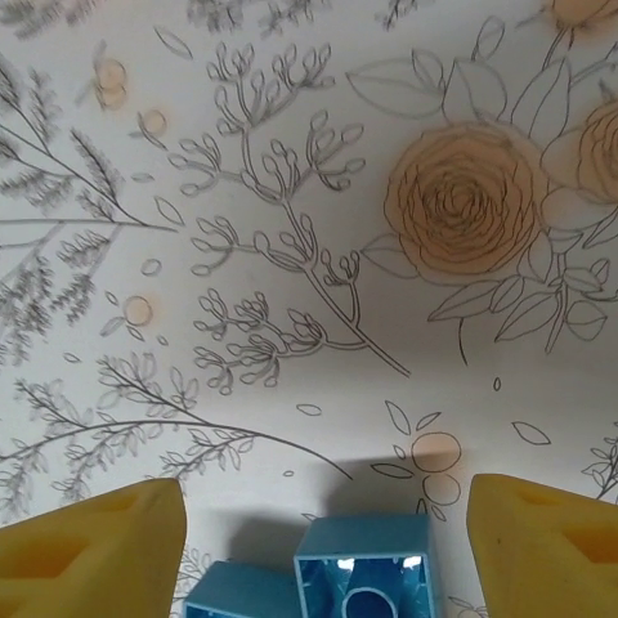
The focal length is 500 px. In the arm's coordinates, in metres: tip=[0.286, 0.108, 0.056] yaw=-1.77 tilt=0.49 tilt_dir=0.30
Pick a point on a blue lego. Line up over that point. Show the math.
Blue lego: pixel (362, 572)
Where the gripper would land: (364, 437)
Gap right in the picture ≈ 0.001 m
Gap up in the picture ≈ -0.029 m
Picture right, in the arm's axes = (cos(yaw), sin(yaw)) = (cos(-1.77), sin(-1.77)) = (-0.198, -0.980)
Picture up, in the arm's axes = (-sin(yaw), cos(yaw)) = (0.980, -0.198)
Move = gap right × picture right + gap up × picture up = 0.001 × (-0.198, -0.980) + (-0.029) × (0.980, -0.198) = (-0.029, 0.005) m
New position = tip + move = (0.286, 0.108) + (-0.029, 0.005) = (0.257, 0.113) m
Length of the move = √((-0.029)² + 0.005²) = 0.029 m
Lined up before moving (within 0.02 m)? 0.029 ≥ 0.02, so no
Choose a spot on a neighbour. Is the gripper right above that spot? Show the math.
Neighbour: pixel (228, 596)
Where the gripper would land: (364, 437)
Gap right in the picture ≈ -0.033 m
Gap up in the picture ≈ -0.038 m
Picture right, in the arm's axes = (cos(yaw), sin(yaw)) = (cos(-1.77), sin(-1.77)) = (-0.198, -0.980)
Picture up, in the arm's axes = (-sin(yaw), cos(yaw)) = (0.980, -0.198)
Move = gap right × picture right + gap up × picture up = -0.033 × (-0.198, -0.980) + (-0.038) × (0.980, -0.198) = (-0.031, 0.040) m
New position = tip + move = (0.286, 0.108) + (-0.031, 0.040) = (0.255, 0.148) m
Length of the move = √((-0.031)² + 0.040²) = 0.051 m
Lined up (within 0.02 m)? 0.051 ≥ 0.02, so no
